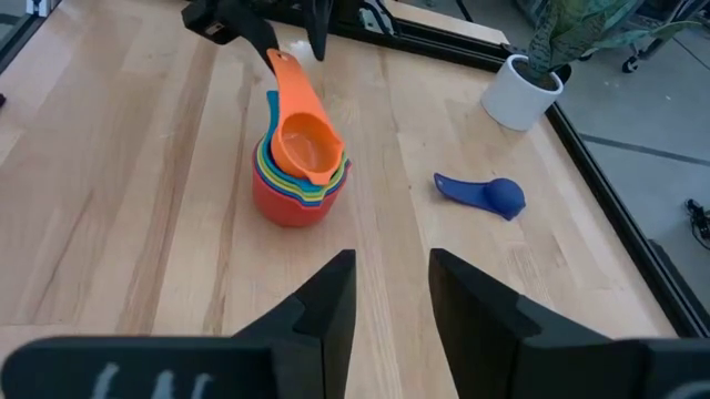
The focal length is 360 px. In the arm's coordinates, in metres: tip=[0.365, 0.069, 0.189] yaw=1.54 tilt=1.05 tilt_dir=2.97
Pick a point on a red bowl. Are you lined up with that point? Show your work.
Red bowl: at (282, 208)
Spot straight below the gripper: (306, 392)
Offset right in the image ≈ -0.037 m
Offset up in the image ≈ 0.134 m
Image right, in the arm's axes = (cos(yaw), sin(yaw)) = (cos(1.54), sin(1.54)) = (0.031, 1.000)
Image up, in the arm's axes = (-sin(yaw), cos(yaw)) = (-1.000, 0.031)
Move = offset right · image right + offset up · image up = -0.037 · (0.031, 1.000) + 0.134 · (-1.000, 0.031) = (-0.135, -0.033) m
Target = tip + move = (0.365, 0.069) + (-0.135, -0.033) = (0.230, 0.036) m
Length of the move = √((-0.135)² + (-0.033)²) = 0.139 m
Lined up (within 0.02 m)? 0.139 ≥ 0.02, so no
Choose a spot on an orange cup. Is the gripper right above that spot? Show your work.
Orange cup: at (306, 143)
Spot straight below the gripper: (306, 392)
Offset right in the image ≈ -0.025 m
Offset up in the image ≈ 0.190 m
Image right, in the arm's axes = (cos(yaw), sin(yaw)) = (cos(1.54), sin(1.54)) = (0.031, 1.000)
Image up, in the arm's axes = (-sin(yaw), cos(yaw)) = (-1.000, 0.031)
Move = offset right · image right + offset up · image up = -0.025 · (0.031, 1.000) + 0.190 · (-1.000, 0.031) = (-0.191, -0.019) m
Target = tip + move = (0.365, 0.069) + (-0.191, -0.019) = (0.174, 0.050) m
Length of the move = √((-0.191)² + (-0.019)²) = 0.192 m
Lined up (within 0.02 m)? 0.192 ≥ 0.02, so no
